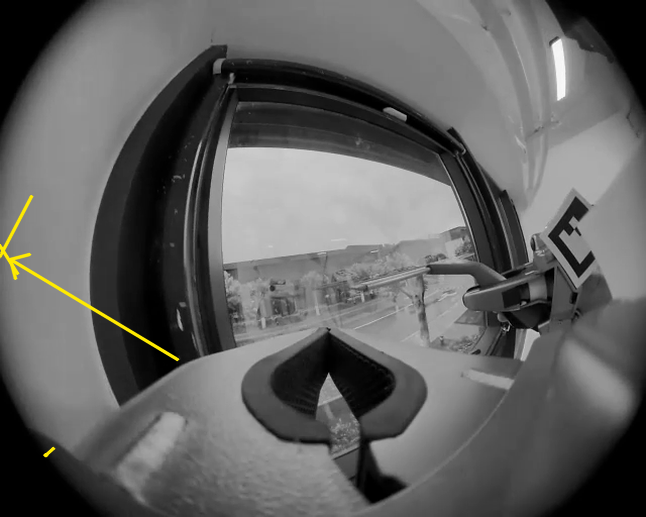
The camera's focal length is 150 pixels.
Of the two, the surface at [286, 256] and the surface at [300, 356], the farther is the surface at [286, 256].
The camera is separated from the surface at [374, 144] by 36 cm.
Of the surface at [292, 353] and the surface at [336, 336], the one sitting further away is the surface at [336, 336].
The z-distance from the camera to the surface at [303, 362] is 7 cm.
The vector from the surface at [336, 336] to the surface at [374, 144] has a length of 47 cm.
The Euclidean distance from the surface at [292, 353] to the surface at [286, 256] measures 18 cm.
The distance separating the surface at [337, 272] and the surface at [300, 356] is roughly 19 cm.
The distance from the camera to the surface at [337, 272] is 26 cm.
